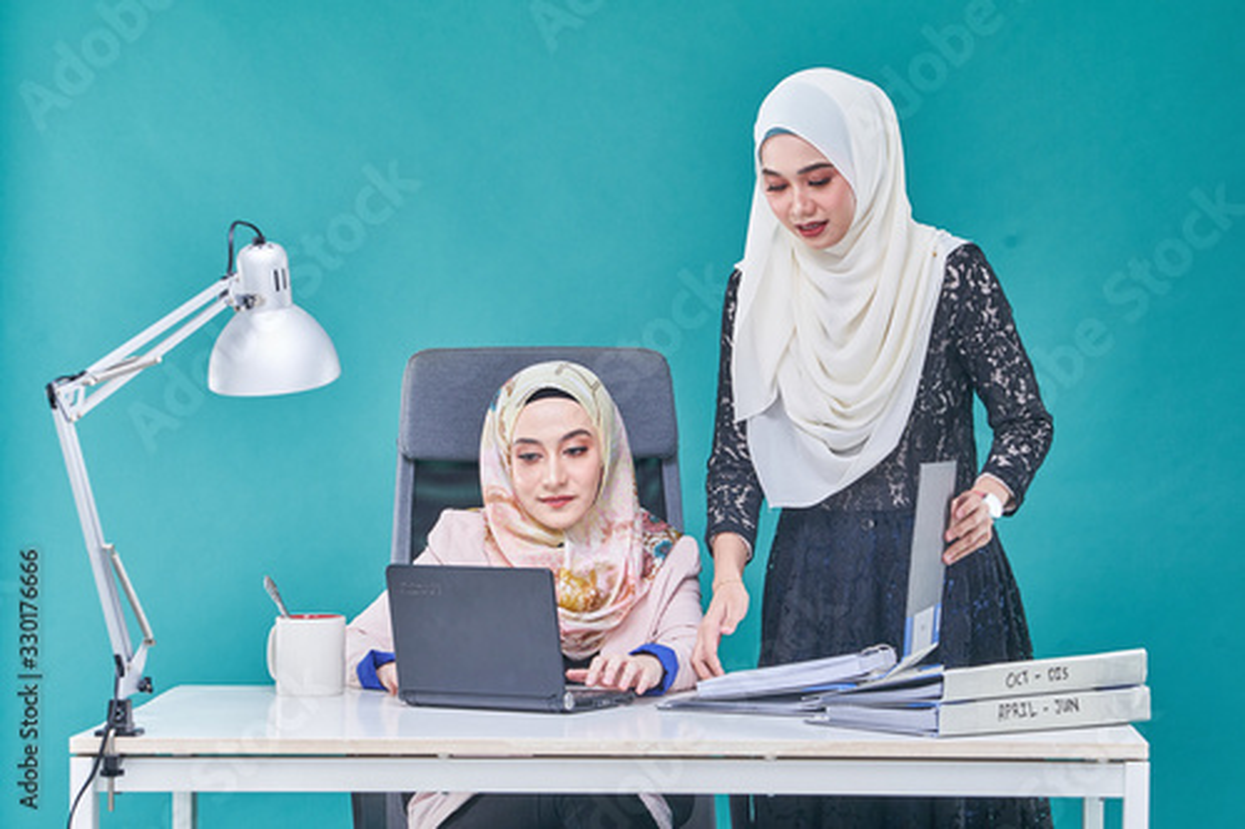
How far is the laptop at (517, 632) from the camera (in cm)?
354.4
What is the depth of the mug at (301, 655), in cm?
372.8
